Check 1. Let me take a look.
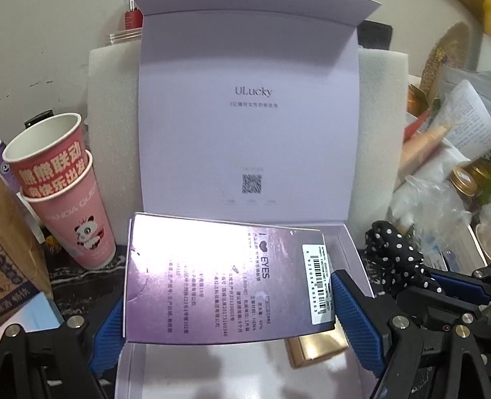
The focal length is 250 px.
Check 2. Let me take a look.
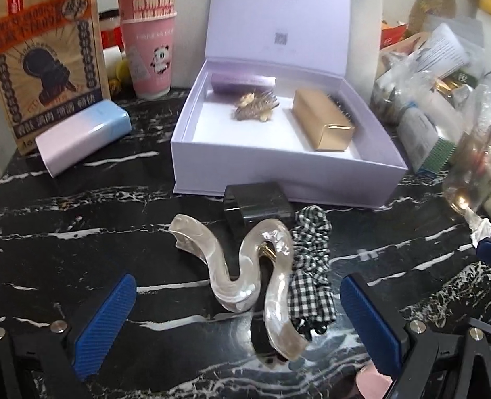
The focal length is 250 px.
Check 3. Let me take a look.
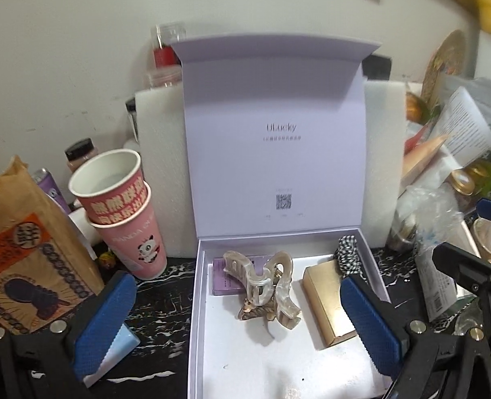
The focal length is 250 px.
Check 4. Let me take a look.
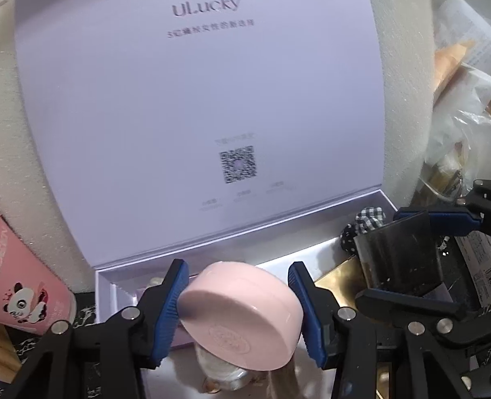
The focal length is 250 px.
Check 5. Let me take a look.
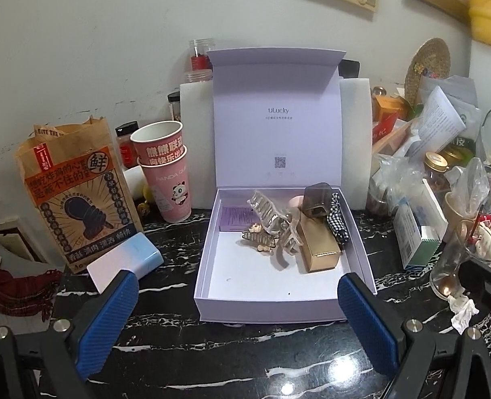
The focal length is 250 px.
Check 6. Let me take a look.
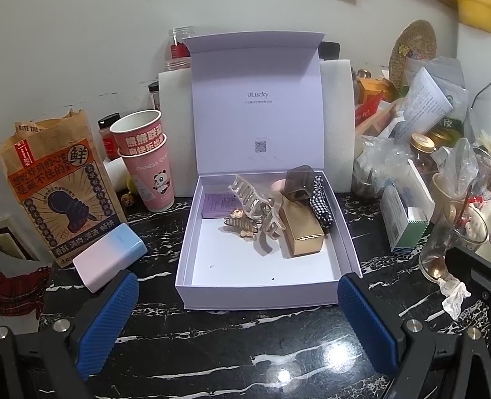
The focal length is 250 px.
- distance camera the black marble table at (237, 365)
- approx. 241mm
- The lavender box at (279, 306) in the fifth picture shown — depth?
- approx. 266mm
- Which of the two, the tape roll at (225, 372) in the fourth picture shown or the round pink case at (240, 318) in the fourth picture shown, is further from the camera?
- the tape roll
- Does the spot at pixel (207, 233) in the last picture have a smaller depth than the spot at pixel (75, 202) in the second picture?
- no
